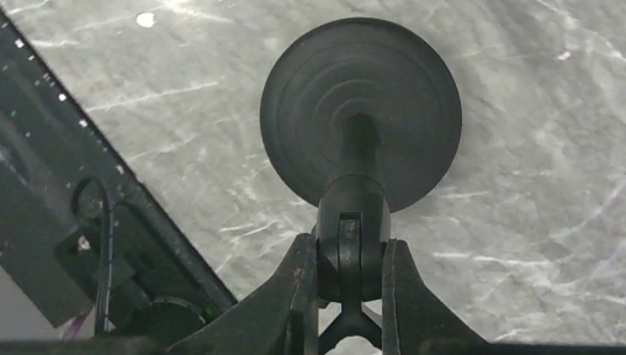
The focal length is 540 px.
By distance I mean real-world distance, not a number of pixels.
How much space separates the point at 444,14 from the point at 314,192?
0.136 metres

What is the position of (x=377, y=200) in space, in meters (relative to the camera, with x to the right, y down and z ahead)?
(0.020, 0.007, 0.164)

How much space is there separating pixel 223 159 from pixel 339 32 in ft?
0.424

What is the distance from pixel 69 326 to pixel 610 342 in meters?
0.401

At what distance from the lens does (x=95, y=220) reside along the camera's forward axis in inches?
15.31

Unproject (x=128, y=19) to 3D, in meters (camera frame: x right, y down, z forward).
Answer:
(-0.115, -0.100, 0.353)

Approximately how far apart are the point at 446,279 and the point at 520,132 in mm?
115

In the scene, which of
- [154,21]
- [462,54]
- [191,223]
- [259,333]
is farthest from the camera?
[191,223]

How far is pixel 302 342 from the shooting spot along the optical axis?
83 mm

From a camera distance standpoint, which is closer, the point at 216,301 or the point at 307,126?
the point at 307,126

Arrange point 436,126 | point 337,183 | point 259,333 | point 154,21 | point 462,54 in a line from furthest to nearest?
point 154,21
point 462,54
point 436,126
point 337,183
point 259,333

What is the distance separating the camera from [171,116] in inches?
14.44

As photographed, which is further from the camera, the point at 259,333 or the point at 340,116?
the point at 340,116

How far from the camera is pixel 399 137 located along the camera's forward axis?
0.972ft

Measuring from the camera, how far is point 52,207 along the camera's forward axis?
394 mm

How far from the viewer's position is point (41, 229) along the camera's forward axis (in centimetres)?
39.9

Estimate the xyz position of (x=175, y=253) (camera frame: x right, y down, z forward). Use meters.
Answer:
(-0.096, 0.054, 0.391)

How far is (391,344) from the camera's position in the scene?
0.256 ft

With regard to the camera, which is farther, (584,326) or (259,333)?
(584,326)

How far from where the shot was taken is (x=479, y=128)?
339mm

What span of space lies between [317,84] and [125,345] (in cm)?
26.6

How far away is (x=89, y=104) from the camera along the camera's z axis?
0.373 metres

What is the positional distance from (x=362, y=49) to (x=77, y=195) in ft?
0.729
